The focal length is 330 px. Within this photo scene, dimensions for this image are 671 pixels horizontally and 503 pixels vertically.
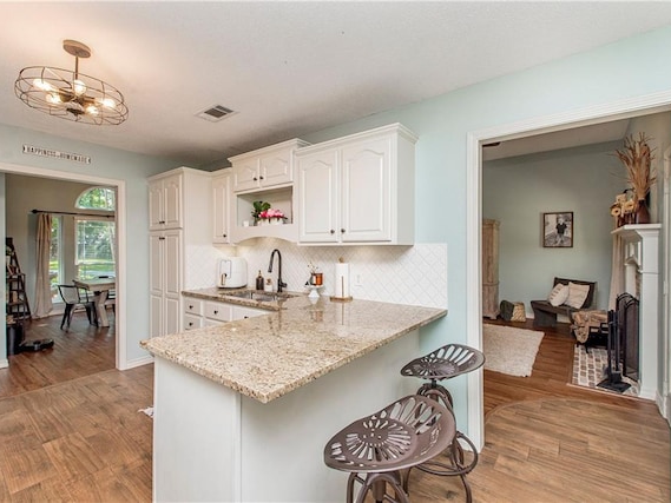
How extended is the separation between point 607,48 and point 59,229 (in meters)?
8.57

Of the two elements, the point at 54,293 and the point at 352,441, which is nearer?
the point at 352,441

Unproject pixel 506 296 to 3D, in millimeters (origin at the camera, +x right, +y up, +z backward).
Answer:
(3257, -857, -6500)

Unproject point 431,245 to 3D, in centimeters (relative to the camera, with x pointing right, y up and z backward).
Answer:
(72, 4, -254)

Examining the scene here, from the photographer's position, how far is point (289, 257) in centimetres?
355

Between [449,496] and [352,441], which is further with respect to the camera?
[449,496]

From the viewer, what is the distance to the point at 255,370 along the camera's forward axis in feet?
4.04

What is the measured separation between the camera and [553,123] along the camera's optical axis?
2072 mm

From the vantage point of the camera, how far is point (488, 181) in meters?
6.66

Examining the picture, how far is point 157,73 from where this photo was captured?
2.13 meters

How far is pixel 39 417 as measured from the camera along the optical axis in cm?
264

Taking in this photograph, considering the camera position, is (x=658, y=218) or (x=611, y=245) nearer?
(x=658, y=218)

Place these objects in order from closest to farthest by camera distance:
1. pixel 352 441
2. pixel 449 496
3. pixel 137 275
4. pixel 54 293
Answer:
pixel 352 441 < pixel 449 496 < pixel 137 275 < pixel 54 293

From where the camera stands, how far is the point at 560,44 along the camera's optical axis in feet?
6.25

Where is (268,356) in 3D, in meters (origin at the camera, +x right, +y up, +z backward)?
(-0.28, -0.44, -1.40)

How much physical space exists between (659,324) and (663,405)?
0.65 m

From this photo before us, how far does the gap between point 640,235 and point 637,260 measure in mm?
396

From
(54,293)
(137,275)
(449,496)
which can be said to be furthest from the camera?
(54,293)

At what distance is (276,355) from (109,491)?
146 cm

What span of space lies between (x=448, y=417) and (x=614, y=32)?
2154 mm

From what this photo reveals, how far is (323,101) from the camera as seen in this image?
2.61 m

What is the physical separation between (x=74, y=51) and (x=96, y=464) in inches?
98.6

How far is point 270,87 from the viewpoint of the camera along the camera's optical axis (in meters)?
2.37
